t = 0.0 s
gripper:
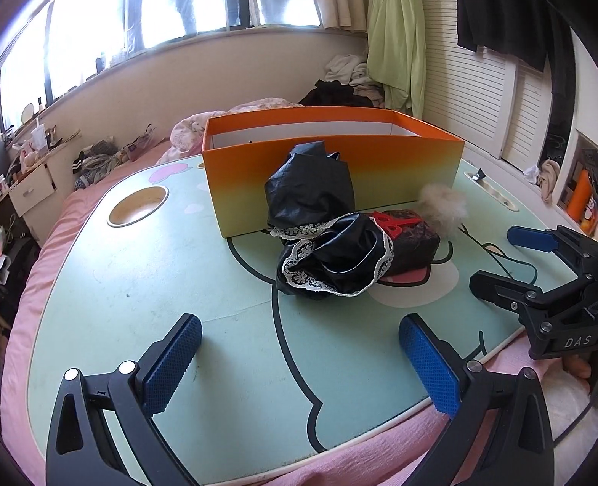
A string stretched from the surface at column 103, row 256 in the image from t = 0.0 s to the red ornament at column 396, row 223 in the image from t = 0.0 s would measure 23.8 cm.
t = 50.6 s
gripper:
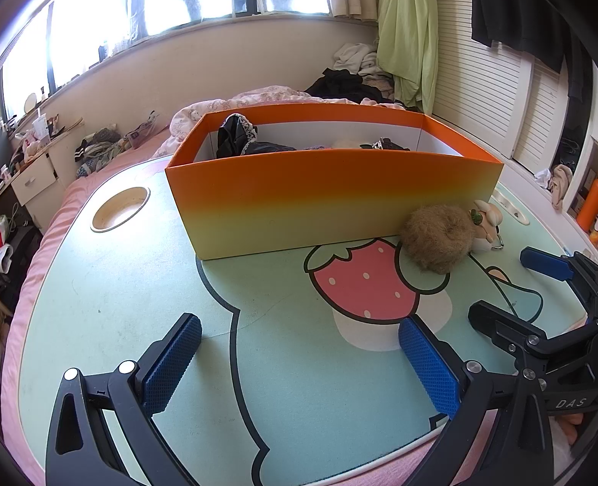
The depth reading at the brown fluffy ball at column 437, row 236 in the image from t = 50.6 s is 12.7 cm.
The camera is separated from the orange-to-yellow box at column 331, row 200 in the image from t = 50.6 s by 13.0 cm.
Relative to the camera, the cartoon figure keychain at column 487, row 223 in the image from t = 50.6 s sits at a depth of 13.3 cm.
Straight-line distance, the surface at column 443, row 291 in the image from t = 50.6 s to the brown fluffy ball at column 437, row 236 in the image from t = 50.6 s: 3.6 cm.
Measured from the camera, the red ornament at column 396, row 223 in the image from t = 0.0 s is 13.7 cm away.
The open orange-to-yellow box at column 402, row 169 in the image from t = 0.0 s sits 17.5 cm from the camera.
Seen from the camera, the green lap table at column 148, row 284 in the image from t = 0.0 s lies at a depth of 13.6 cm.
